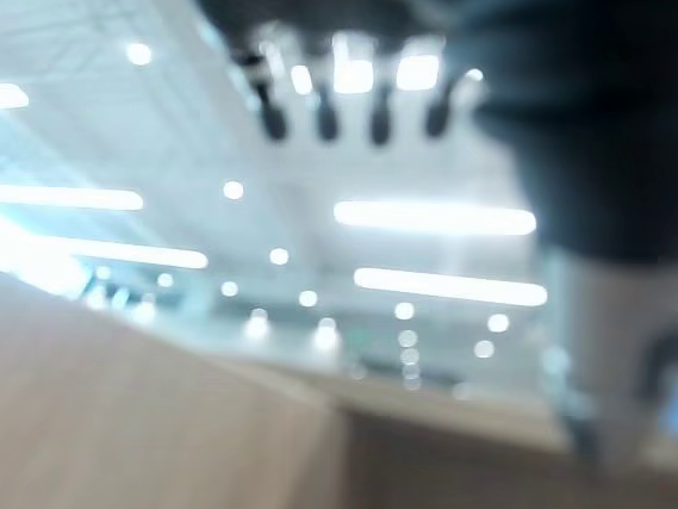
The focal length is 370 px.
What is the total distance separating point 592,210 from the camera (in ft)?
0.281

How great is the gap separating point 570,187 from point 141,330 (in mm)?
121

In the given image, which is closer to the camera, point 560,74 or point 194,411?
point 560,74

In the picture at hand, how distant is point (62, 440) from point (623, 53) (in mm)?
146

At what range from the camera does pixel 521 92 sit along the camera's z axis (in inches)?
3.12

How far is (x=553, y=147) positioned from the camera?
0.082m

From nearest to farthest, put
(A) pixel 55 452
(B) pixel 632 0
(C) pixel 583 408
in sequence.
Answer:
(B) pixel 632 0
(A) pixel 55 452
(C) pixel 583 408

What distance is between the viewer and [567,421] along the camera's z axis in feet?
0.432

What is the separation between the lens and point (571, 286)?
101mm

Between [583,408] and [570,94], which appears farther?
[583,408]

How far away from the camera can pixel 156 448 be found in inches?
4.38

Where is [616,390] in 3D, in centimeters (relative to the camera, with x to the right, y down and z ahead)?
(8.9, 4.4, 11.4)

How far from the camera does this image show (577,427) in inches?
5.15

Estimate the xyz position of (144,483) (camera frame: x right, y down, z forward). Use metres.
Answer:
(-0.054, 0.064, 0.106)

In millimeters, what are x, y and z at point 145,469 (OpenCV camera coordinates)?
(-54, 61, 108)

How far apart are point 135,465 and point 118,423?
13 millimetres

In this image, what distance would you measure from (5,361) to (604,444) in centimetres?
18.3

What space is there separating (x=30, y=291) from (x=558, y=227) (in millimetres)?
130

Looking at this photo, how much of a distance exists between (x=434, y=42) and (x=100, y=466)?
17.5 centimetres

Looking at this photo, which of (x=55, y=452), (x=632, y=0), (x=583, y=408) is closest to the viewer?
(x=632, y=0)

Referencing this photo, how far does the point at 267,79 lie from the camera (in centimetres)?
15.6

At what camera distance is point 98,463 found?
97mm
